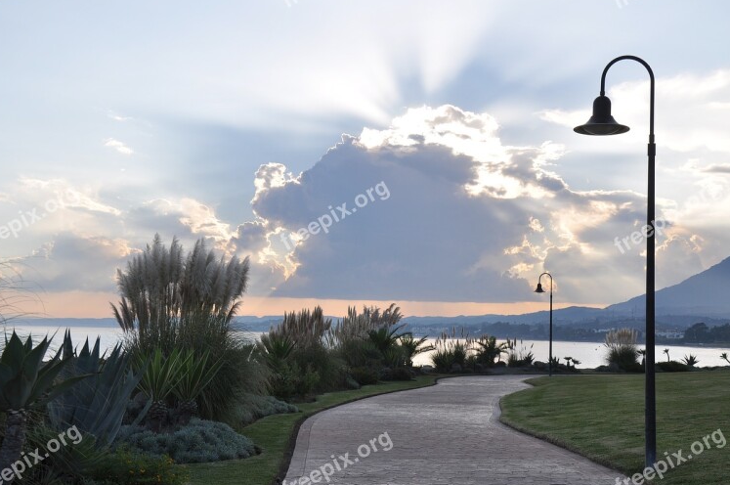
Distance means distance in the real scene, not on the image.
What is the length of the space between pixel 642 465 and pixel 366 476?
4036 mm

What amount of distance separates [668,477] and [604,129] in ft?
16.0

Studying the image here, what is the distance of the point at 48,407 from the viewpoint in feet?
24.6

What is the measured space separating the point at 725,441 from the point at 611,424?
3242 millimetres

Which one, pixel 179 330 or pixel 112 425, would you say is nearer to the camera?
pixel 112 425

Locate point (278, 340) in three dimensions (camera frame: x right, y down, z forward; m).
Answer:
(-2.63, 2.97, 23.15)

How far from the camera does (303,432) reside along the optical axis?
14.8m

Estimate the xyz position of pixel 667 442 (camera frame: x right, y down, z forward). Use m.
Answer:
(5.02, 3.31, 12.70)

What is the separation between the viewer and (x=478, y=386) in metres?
30.0

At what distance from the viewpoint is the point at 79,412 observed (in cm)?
856

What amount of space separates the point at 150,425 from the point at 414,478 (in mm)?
4459

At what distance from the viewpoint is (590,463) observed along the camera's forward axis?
11.7 meters

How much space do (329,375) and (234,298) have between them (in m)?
6.65

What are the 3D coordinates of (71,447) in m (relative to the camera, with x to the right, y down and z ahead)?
(-2.87, 2.00, 7.47)

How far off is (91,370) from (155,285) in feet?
30.1

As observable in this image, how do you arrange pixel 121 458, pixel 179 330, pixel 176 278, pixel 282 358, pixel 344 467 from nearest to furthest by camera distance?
1. pixel 121 458
2. pixel 344 467
3. pixel 179 330
4. pixel 176 278
5. pixel 282 358

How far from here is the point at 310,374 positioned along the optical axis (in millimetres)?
22820

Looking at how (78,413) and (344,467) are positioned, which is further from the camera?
(344,467)

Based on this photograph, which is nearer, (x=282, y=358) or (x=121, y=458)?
(x=121, y=458)

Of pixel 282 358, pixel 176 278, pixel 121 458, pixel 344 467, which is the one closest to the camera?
pixel 121 458

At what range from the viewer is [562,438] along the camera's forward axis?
1410cm

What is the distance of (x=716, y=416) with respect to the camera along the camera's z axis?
15355mm

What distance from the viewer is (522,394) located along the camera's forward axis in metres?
25.1
